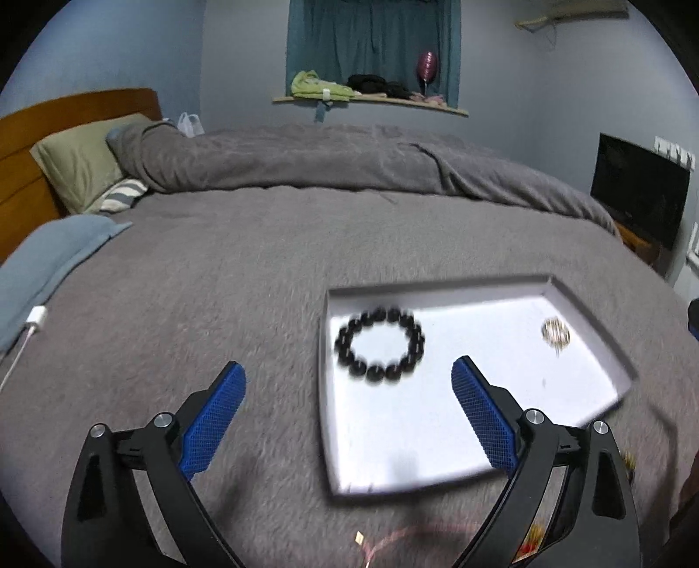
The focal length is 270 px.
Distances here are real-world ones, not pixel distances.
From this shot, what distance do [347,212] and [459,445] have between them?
45.9cm

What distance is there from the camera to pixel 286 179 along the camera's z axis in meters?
0.658

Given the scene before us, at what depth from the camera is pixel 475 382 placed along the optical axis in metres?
0.088

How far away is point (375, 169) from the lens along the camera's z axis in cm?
64.9

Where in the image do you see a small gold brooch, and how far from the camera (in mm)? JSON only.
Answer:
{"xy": [556, 332], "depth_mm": 238}

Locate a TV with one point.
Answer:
(638,188)

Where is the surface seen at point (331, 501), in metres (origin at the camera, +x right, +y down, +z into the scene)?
(-0.011, 0.131, 0.128)

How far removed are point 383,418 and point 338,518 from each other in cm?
8.3

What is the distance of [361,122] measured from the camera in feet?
6.202

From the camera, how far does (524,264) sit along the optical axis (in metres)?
0.372

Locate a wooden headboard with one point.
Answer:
(26, 144)

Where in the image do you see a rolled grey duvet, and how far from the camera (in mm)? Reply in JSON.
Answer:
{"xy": [306, 162], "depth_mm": 654}

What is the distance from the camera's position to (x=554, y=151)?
5.032 ft

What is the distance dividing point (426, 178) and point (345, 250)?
39.9 cm

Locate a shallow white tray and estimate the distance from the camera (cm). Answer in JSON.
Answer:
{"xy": [481, 297], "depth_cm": 28.6}

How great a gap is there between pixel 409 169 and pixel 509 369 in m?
0.583

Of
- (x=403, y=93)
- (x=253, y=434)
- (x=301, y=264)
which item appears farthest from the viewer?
(x=403, y=93)

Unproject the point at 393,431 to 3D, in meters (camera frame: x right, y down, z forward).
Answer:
(0.032, 0.102, 0.173)

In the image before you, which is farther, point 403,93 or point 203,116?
point 403,93

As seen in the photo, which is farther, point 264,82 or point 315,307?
point 264,82

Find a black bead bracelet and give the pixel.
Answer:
(379, 344)

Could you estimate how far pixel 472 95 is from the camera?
5.557 ft

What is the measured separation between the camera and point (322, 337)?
0.212 metres
